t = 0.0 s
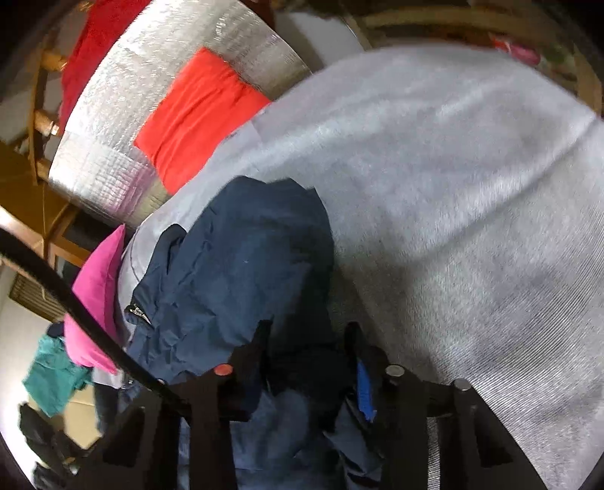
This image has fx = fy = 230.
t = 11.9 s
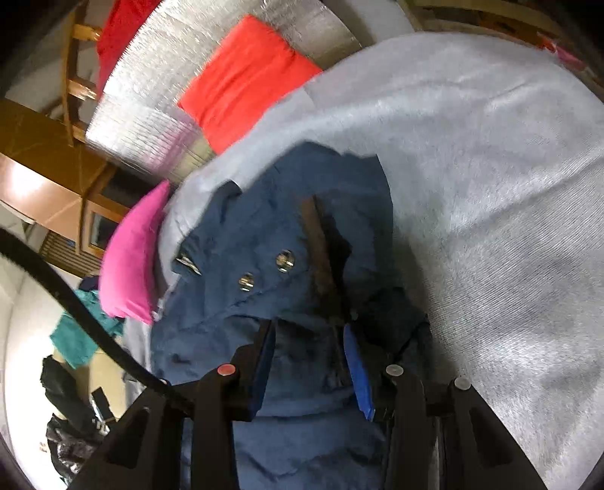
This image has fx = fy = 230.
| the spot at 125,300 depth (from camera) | 18 inches |
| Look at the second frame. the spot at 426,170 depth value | 6 inches |
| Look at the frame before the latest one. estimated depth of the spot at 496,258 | 4 inches |
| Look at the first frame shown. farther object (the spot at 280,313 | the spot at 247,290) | the spot at 247,290 |
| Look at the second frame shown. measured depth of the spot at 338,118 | 10 inches |
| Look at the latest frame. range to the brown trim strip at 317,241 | 6 inches |
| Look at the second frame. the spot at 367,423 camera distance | 4 inches |
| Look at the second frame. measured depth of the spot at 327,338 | 5 inches |
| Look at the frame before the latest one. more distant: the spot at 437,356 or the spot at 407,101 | the spot at 407,101 |
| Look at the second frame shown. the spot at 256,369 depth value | 3 inches |
